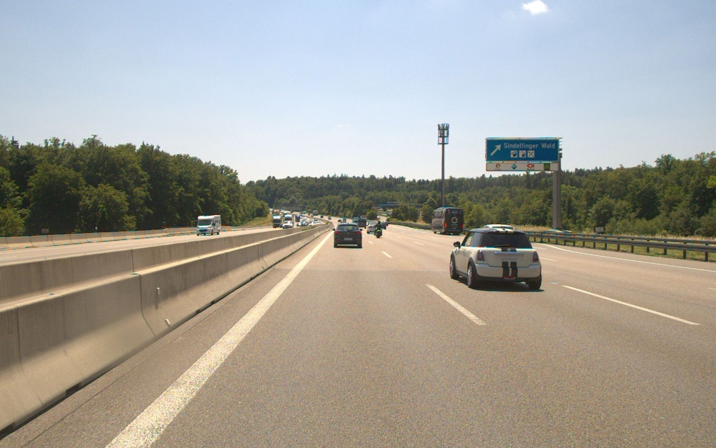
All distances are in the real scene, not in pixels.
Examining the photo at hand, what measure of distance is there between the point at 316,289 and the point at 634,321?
22.7 ft

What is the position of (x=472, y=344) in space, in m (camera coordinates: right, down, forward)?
(1.48, 1.48, 8.20)

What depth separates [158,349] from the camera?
25.2ft

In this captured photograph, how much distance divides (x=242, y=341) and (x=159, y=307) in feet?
4.33

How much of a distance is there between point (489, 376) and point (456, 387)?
599 millimetres

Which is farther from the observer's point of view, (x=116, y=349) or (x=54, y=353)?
(x=116, y=349)

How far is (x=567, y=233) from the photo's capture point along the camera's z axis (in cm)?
5778

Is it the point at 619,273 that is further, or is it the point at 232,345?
the point at 619,273

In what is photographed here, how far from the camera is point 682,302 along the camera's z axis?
1300cm

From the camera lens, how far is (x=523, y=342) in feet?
27.5

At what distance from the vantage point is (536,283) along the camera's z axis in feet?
45.0

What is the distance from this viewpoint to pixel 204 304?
10814 millimetres

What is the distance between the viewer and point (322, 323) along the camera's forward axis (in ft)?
32.1

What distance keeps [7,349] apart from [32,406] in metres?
0.46

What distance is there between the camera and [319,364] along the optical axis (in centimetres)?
696

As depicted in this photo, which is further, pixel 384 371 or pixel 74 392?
pixel 384 371

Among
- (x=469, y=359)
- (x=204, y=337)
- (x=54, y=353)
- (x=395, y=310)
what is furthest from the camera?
(x=395, y=310)

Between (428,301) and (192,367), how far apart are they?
670 cm

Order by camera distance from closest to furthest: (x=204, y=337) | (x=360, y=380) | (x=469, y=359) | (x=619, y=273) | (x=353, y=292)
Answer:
(x=360, y=380) → (x=469, y=359) → (x=204, y=337) → (x=353, y=292) → (x=619, y=273)

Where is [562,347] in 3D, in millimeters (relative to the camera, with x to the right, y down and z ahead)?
(2600, 1496, 8074)

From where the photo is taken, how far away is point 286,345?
318 inches

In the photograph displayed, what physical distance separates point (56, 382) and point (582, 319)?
8.01 meters

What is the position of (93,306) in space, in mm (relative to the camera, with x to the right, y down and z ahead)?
(-2674, 801, 6419)
